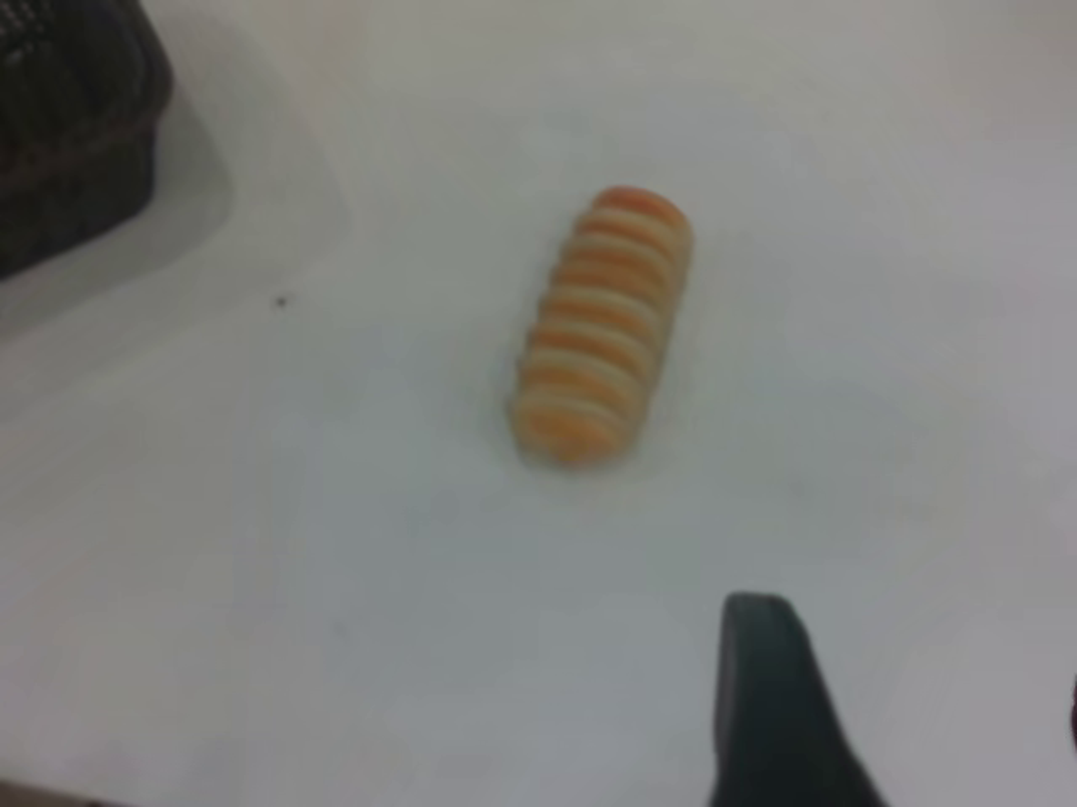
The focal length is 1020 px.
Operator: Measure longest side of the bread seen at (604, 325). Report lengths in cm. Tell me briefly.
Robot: around 14.2 centimeters
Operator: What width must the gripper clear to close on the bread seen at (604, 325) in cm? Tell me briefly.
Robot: Probably around 6.3 centimeters.
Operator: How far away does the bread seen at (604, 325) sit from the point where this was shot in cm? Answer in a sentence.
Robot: The bread seen at (604, 325) sits about 45.8 centimeters away.
